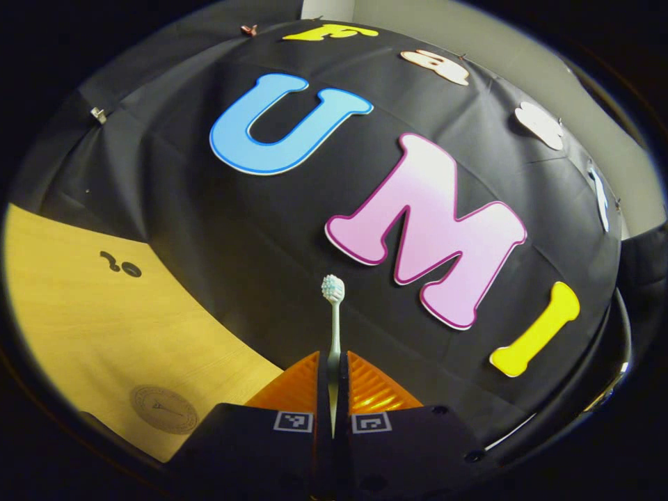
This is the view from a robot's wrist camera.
1. What's the camera depth reading for pixel [321, 145] in centimetres?
approx. 38.3 cm
2. Q: distance between pixel [478, 326] and pixel [492, 305] in centimetres?
approx. 5.9 cm
3. What's the distance to pixel [492, 305] from the camera position in centimetres?
approx. 36.9 cm
4. Range to pixel [212, 265] in centimetres?
approx. 43.3 cm
5. How far apart, point to point, are pixel [505, 152] and pixel [212, 265] in centimetres?
approx. 76.2 cm
6. From the camera, how far is pixel [505, 152] in centimetres?
approx. 38.0 cm
